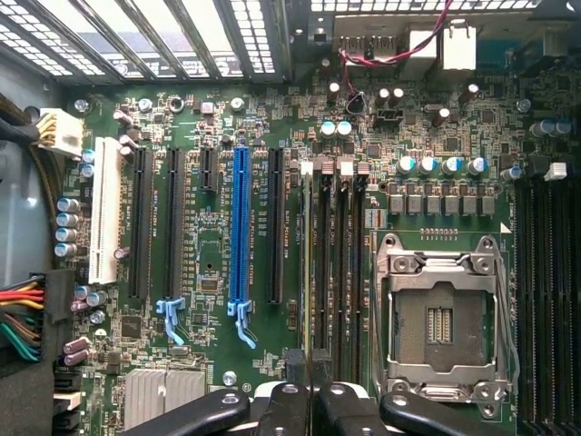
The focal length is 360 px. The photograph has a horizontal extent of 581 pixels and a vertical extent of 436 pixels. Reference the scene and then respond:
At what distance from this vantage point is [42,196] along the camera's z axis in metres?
0.216

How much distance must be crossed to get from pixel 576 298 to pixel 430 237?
0.087m

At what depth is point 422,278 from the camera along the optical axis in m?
0.200

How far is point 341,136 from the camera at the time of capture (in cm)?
21.1

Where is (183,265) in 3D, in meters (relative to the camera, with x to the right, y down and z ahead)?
(-0.064, 0.026, 0.216)

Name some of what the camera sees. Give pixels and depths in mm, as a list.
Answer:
- motherboard (300,109): 217 mm

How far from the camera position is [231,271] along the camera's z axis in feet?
0.680

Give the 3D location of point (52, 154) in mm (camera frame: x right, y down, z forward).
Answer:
(-144, -41, 214)

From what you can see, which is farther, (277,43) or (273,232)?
(273,232)

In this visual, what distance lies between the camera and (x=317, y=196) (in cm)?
21.0

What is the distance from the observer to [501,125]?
210 millimetres

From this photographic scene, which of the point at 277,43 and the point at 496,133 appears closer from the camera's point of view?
the point at 277,43

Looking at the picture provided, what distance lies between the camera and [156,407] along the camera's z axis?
20.3 centimetres

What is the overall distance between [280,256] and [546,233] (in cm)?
15.4

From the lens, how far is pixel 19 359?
19.1 cm

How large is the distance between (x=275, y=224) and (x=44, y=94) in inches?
6.38

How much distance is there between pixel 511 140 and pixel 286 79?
0.453ft
